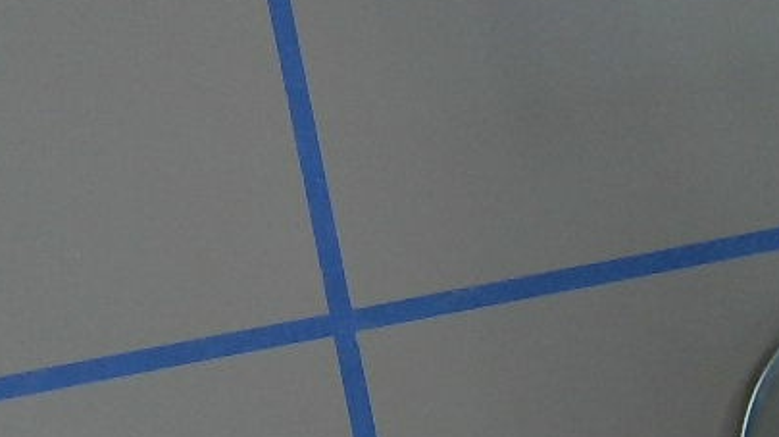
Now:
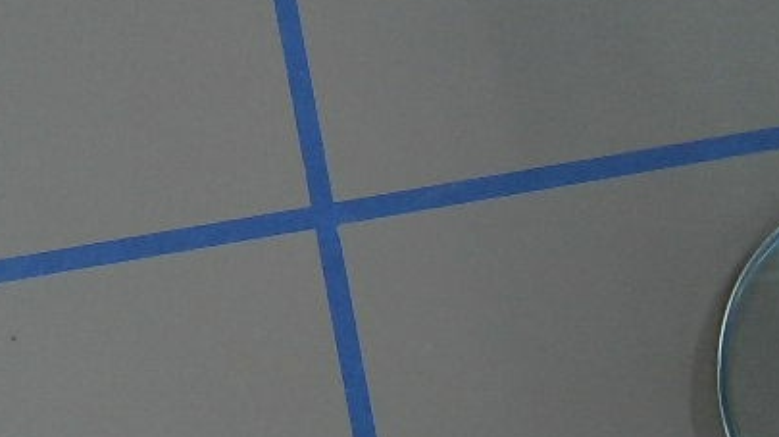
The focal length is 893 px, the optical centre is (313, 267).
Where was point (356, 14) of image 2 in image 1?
[371, 117]
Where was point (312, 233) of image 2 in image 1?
[330, 341]
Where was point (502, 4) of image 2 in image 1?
[517, 104]
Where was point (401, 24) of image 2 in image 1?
[415, 126]
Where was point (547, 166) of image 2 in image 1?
[565, 268]
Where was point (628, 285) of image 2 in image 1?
[648, 387]
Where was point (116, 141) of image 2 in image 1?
[132, 252]
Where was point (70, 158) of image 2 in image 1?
[86, 270]
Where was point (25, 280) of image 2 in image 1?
[44, 394]
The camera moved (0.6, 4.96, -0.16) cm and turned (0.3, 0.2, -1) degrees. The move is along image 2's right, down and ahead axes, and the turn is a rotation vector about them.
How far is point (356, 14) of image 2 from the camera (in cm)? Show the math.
In image 1: (371, 117)
Lens distortion: small
Corrected for the turn = (371, 117) rotated by (-0.3, -0.2, 1) degrees = (370, 123)
Parallax in y = 123 − 14 = 109 px
Pixels from centre = 123 − 267 = -144 px
Depth = (focal length × move down − pixels from centre × move ahead) / parallax = (893 × 4.96 − (-144) × (-0.16)) / 109 = (4429.28 − 23.04) / 109 = 4406.24 / 109 = 40.4 cm
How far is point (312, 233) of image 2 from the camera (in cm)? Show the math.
In image 1: (330, 341)
Lens distortion: small
Corrected for the turn = (330, 341) rotated by (-0.3, -0.2, 1) degrees = (326, 346)
Parallax in y = 346 − 233 = 113 px
Pixels from centre = 346 − 267 = 79 px
Depth = (focal length × move down − pixels from centre × move ahead) / parallax = (893 × 4.96 − 79 × (-0.16)) / 113 = (4429.28 − (-12.64)) / 113 = 4441.92 / 113 = 39.3 cm
